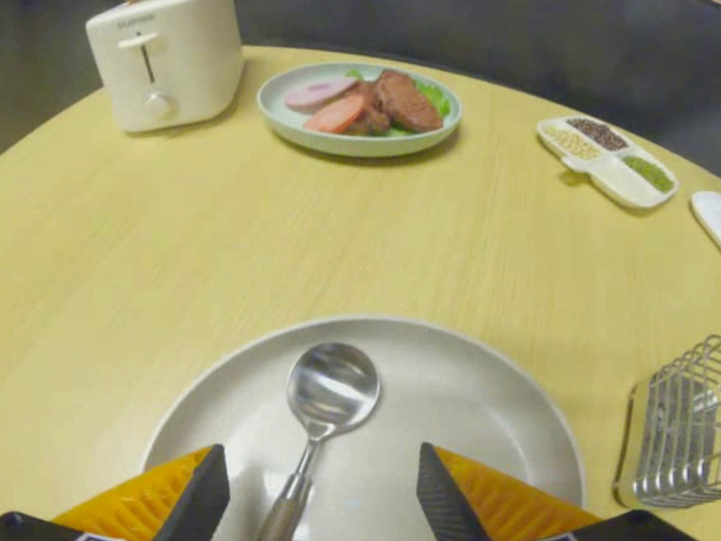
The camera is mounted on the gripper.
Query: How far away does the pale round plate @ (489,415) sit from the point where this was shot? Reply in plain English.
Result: Its depth is about 18.9 centimeters.
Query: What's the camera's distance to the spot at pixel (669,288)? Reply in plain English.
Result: Looks like 26.7 centimeters.
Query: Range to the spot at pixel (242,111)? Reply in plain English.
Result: Around 41.0 centimeters.
